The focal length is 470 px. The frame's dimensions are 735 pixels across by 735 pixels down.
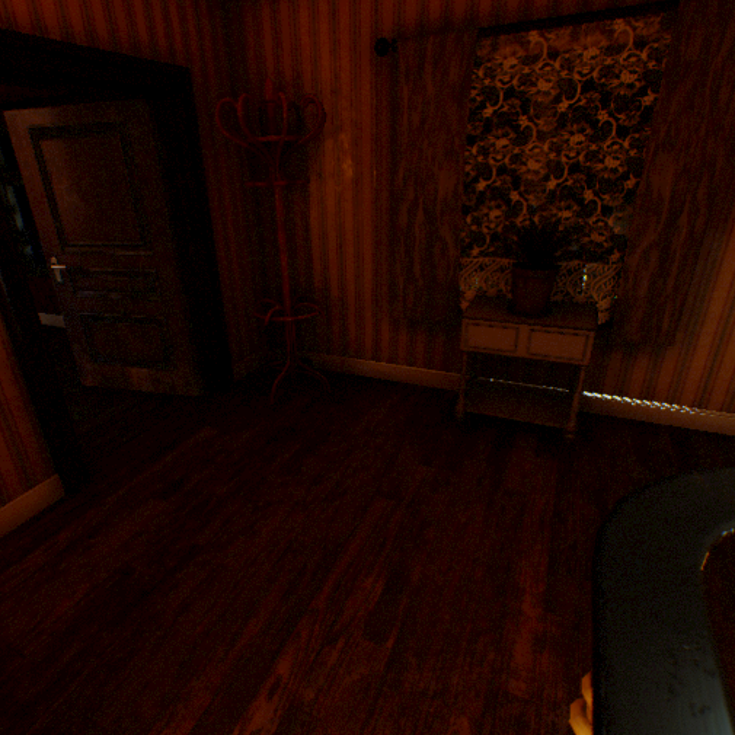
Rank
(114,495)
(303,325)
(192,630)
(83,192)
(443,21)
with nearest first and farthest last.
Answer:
1. (192,630)
2. (114,495)
3. (443,21)
4. (83,192)
5. (303,325)

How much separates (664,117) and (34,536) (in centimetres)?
426

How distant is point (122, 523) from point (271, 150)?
8.86 feet

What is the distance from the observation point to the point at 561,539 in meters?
2.49

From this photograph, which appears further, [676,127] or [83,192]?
[83,192]

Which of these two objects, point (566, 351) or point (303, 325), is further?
point (303, 325)

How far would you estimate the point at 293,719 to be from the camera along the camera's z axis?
1636mm

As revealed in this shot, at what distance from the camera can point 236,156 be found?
385 centimetres

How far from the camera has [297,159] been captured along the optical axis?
383 cm

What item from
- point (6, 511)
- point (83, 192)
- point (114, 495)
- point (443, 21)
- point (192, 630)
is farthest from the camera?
point (83, 192)

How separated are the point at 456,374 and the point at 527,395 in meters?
0.62

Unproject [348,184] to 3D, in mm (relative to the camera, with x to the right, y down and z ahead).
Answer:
(-165, -1458, 3750)

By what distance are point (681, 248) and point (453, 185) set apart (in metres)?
1.47

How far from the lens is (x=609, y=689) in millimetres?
548

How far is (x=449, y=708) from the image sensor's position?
170 centimetres

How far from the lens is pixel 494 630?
1989 mm

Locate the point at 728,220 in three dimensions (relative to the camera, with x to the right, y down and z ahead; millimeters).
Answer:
(2153, -879, 3000)

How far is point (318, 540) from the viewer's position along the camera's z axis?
2.44 m

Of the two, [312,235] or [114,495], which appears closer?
[114,495]

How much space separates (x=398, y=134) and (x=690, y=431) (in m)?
2.96

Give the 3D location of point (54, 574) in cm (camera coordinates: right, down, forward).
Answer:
(-158, 104, 220)

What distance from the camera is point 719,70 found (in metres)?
2.67

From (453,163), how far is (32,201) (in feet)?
10.7
